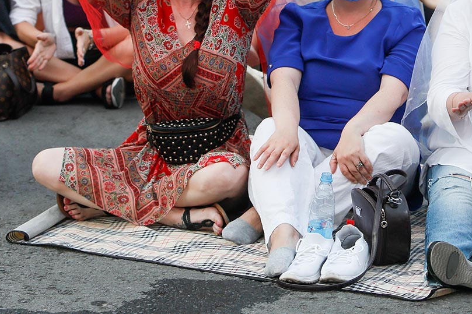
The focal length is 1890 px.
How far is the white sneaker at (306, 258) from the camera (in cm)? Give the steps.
Edges: (317, 233), (297, 283)
True span across the line of sight ≈ 20.5 cm
Span in the image = sqrt((317 - 297)^2 + (283 - 233)^2) = 54 px
Distance = focal length * true span / span in the image = 1890 * 20.5 / 54 = 717.5 cm
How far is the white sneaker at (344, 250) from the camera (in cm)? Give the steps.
Edges: (352, 224), (327, 282)
True span across the line of sight ≈ 24.2 cm
Span in the image = sqrt((352 - 327)^2 + (282 - 224)^2) = 63 px
Distance = focal length * true span / span in the image = 1890 * 24.2 / 63 = 726.0 cm
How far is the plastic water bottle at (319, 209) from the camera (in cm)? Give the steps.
Edges: (327, 172), (320, 235)
True span across the line of sight ≈ 25.8 cm
Span in the image = sqrt((327 - 320)^2 + (235 - 172)^2) = 63 px
Distance = focal length * true span / span in the image = 1890 * 25.8 / 63 = 774.0 cm
